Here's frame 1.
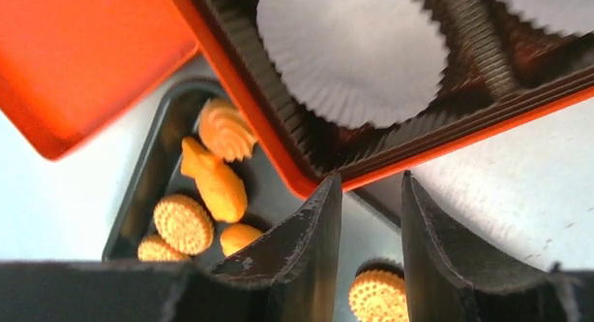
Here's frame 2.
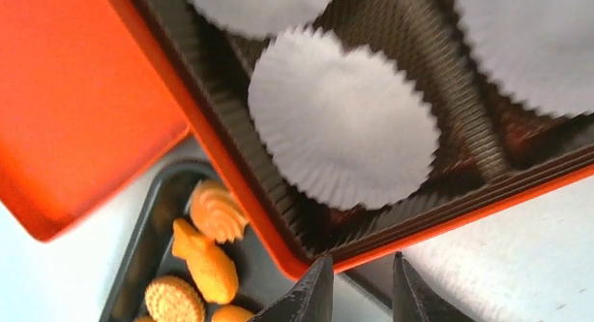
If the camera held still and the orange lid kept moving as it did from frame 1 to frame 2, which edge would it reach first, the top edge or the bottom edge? the bottom edge
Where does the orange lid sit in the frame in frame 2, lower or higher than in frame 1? lower
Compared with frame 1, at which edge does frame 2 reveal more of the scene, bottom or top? top
